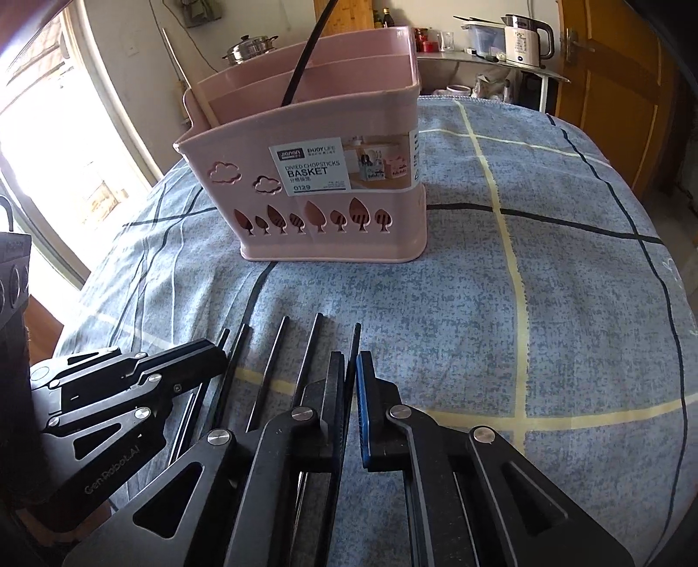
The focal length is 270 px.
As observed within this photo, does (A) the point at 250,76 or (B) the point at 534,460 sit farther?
(A) the point at 250,76

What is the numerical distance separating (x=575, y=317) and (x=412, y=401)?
0.372 ft

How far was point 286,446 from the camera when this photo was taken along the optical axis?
64 millimetres

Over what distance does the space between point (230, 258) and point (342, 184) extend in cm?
12.3

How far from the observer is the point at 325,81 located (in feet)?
0.39

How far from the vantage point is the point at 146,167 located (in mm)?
998

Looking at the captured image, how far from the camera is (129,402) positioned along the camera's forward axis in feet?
0.27

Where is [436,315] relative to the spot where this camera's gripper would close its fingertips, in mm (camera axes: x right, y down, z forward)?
(49, -24, 16)

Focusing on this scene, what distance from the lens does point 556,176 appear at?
19.2 cm

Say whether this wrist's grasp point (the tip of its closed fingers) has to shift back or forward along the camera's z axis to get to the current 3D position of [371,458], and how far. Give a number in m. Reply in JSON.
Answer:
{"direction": "back", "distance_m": 0.064}

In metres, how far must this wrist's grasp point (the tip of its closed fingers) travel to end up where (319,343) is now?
0.03

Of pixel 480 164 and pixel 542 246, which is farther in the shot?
pixel 480 164

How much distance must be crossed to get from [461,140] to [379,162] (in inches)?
8.25

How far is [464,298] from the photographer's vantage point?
14.6cm

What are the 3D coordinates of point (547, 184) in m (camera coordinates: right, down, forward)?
(0.190, -0.103, 0.188)

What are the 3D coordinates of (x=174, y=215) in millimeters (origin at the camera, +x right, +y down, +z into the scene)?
(-223, -99, 284)

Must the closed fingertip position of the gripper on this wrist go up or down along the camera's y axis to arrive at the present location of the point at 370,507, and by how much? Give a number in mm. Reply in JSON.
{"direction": "down", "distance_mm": 64}

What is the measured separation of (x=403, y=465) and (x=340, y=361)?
5.3 centimetres

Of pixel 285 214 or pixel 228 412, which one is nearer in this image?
pixel 228 412

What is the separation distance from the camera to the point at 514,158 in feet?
0.72

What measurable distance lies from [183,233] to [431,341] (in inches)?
10.54

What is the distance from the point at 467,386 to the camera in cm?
11.8

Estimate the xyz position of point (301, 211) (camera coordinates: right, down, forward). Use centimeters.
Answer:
(-2.9, -5.0, 15.9)

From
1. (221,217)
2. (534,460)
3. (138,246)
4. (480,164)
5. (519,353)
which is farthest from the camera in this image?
(138,246)

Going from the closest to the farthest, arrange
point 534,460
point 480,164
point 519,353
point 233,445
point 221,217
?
point 233,445, point 534,460, point 519,353, point 480,164, point 221,217

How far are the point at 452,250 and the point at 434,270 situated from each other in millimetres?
22

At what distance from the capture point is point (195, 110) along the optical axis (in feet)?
0.43
